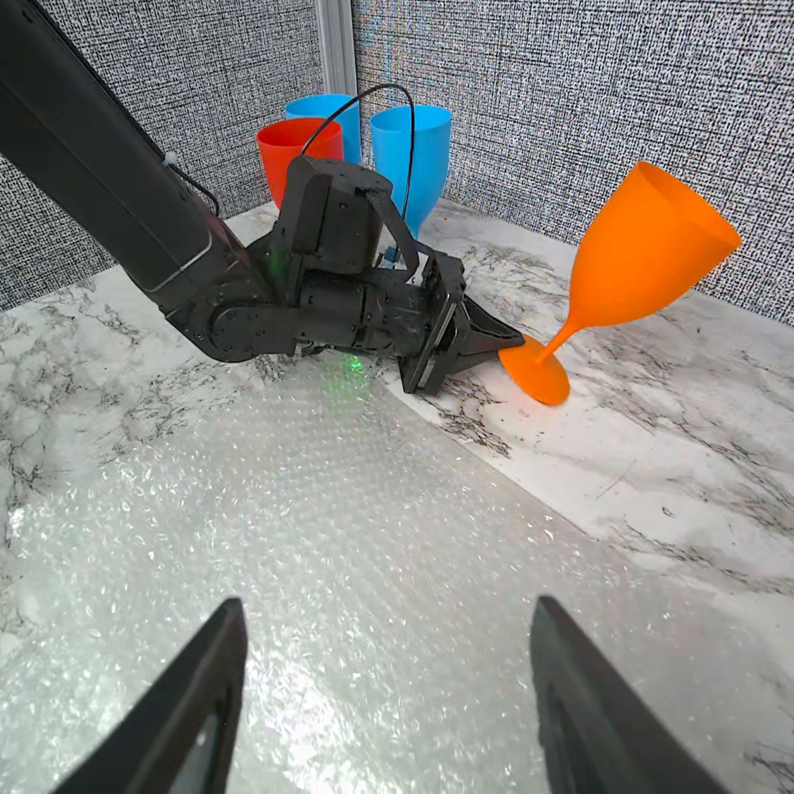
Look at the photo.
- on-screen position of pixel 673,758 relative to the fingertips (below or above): Below
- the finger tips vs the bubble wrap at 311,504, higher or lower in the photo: Lower
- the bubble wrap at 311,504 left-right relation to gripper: Left
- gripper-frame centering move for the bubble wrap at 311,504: 0.06 m to the left and 0.17 m down
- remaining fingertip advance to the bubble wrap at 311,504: 0.22 m
